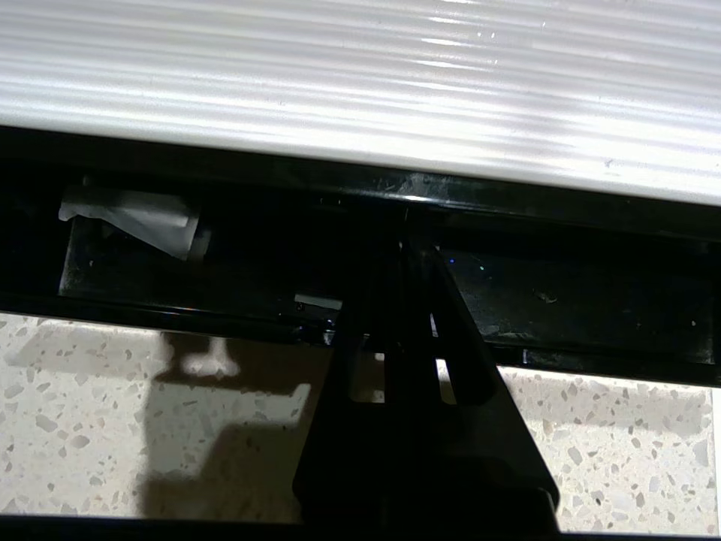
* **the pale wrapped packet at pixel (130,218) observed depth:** 0.129 metres
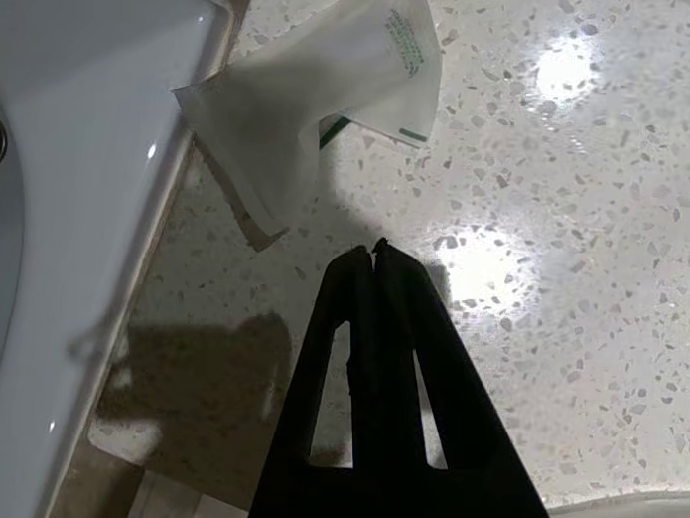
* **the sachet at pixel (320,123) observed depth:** 0.222 metres
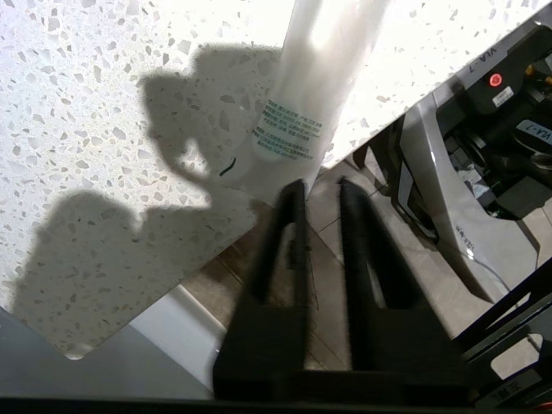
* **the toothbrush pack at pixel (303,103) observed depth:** 0.136 metres
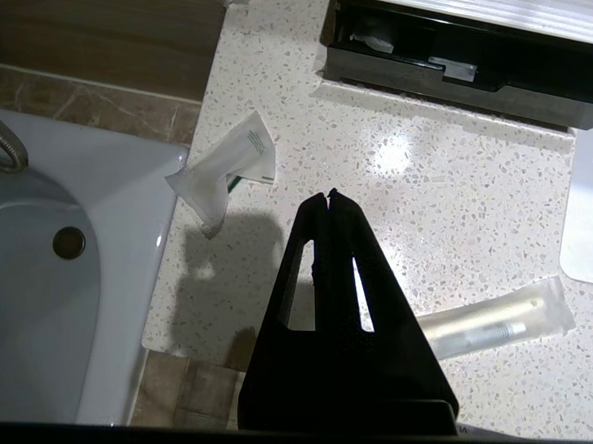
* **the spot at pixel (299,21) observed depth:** 0.353 metres
